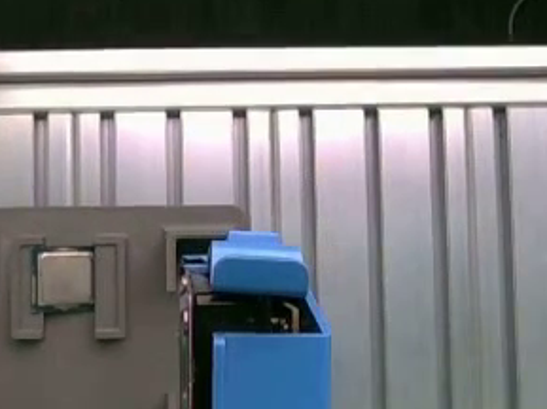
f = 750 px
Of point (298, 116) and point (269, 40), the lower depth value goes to point (298, 116).
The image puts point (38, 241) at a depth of 0.415 meters.
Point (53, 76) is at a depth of 0.436 meters.
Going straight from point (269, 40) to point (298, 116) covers 0.840 meters.
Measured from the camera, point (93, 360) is 0.424 meters away.
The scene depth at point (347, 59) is 0.457 meters.
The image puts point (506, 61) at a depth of 0.469 meters.
